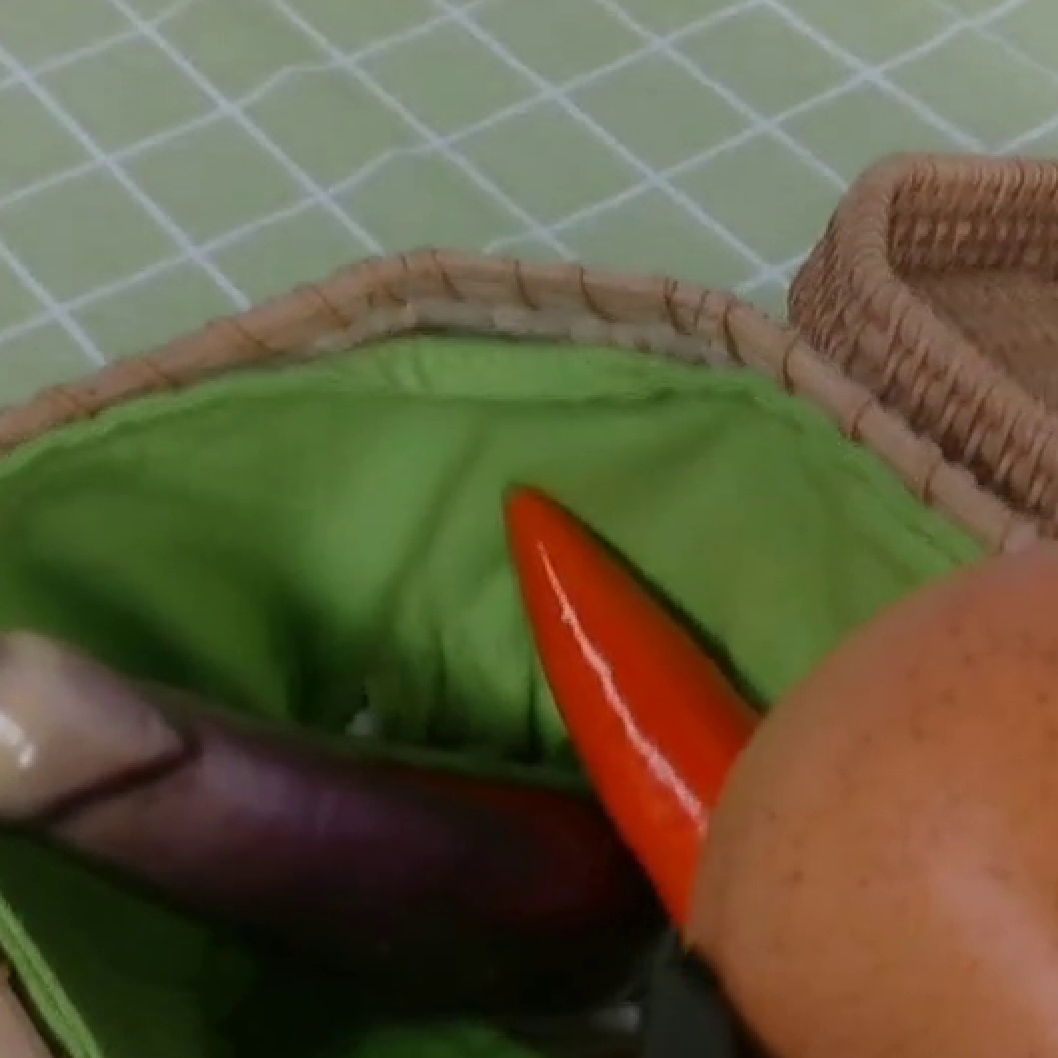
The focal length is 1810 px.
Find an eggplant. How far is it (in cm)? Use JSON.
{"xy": [434, 879], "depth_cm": 27.4}
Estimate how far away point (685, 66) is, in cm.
53.9
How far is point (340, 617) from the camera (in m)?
0.31
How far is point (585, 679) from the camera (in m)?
0.30
